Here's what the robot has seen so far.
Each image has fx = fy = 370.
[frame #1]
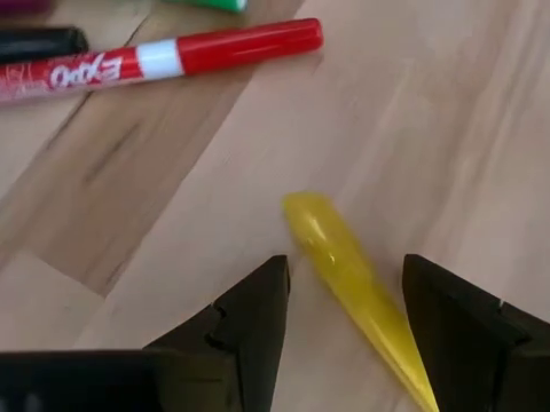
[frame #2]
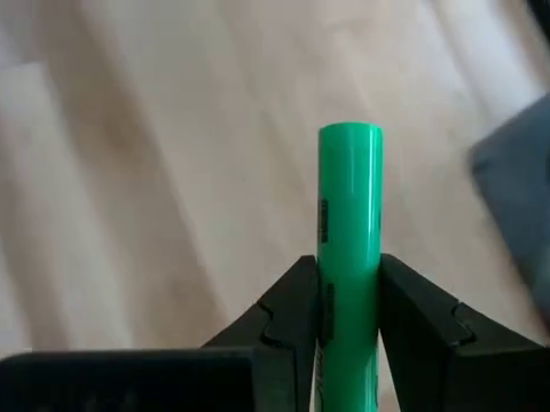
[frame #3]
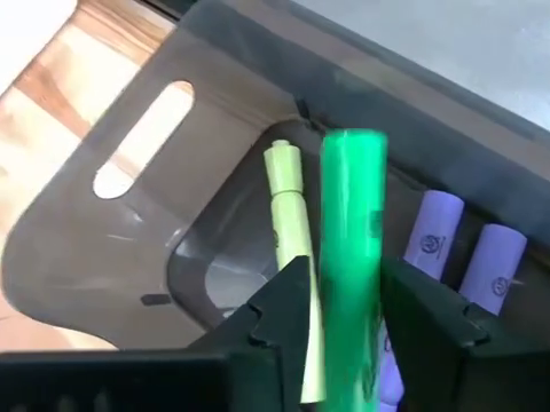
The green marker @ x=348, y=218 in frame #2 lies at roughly 9 cm from the camera.
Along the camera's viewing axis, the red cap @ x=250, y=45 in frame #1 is 12 cm out.
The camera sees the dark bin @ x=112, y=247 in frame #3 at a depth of 22 cm.
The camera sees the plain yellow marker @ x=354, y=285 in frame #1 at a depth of 11 cm.
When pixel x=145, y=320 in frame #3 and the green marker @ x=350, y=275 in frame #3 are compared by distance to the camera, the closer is the green marker @ x=350, y=275 in frame #3.
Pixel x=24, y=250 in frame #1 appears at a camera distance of 12 cm.
